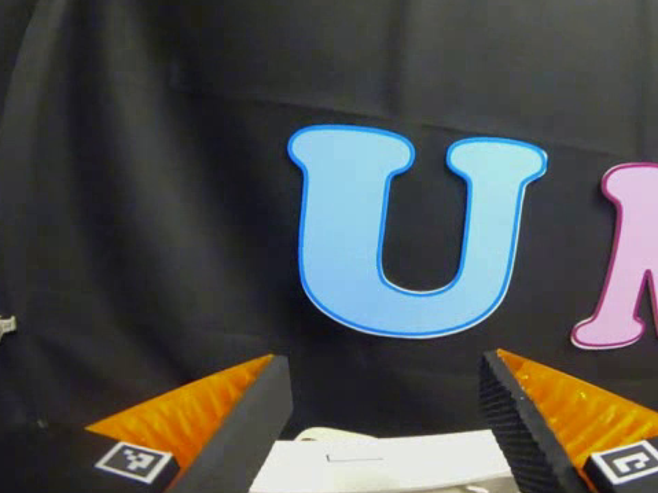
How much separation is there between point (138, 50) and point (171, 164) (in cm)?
20.3

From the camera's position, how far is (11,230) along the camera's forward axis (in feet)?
1.922

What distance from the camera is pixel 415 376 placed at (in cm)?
57.5

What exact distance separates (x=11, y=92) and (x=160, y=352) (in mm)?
523

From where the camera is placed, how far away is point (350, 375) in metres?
0.593

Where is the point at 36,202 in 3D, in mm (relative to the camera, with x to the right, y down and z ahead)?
(-475, -50, 597)

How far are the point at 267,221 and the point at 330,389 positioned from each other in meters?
0.282

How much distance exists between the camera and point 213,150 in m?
0.558

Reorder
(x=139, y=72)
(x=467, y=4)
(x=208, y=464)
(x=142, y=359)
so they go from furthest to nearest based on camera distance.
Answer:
(x=142, y=359) → (x=139, y=72) → (x=467, y=4) → (x=208, y=464)

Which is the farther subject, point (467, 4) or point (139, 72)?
point (139, 72)

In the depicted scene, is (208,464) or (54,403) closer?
(208,464)

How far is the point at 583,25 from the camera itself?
44.3 centimetres

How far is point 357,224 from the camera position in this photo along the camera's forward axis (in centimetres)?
54.9

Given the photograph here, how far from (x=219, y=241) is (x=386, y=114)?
11.46 inches

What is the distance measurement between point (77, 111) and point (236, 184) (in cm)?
30.3

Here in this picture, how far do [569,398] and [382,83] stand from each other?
0.491 meters

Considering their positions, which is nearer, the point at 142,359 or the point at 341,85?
the point at 341,85

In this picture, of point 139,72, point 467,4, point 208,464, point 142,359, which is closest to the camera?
point 208,464

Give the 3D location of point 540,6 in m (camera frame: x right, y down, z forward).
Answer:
(0.280, -0.352, 0.449)

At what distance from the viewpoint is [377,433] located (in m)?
0.606

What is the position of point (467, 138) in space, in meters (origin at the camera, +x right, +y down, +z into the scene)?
(0.171, -0.148, 0.504)

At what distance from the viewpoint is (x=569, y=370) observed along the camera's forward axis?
1.742 feet

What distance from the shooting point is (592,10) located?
43.4 centimetres
